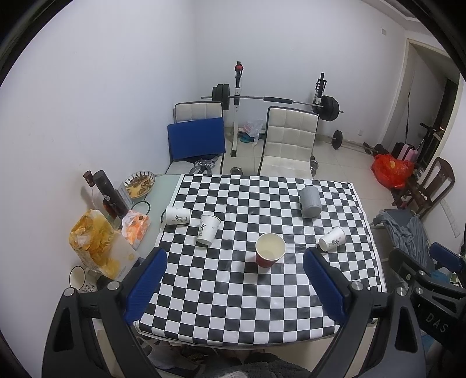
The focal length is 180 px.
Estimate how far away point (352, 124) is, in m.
2.258
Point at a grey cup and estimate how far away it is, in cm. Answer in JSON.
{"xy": [309, 198], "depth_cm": 67.1}
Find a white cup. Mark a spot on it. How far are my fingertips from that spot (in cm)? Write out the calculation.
Where the fingertips would meet: at (233, 243), depth ≈ 13.1 cm
White cup: at (209, 222), depth ≈ 61.3 cm
Forward = object depth − fingertip depth = 61.3 − 13.1 = 48.2 cm
Right of the fingertips ≈ -8.3 cm
Down from the fingertips ≈ 5.3 cm
Straight-line distance = √(forward² + right² + down²) = √(48.2² + (-8.3)² + 5.3²) = 49.2 cm
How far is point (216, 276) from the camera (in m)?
0.549
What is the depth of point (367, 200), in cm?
173.3
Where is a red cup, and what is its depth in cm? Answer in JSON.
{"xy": [271, 247], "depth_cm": 51.8}
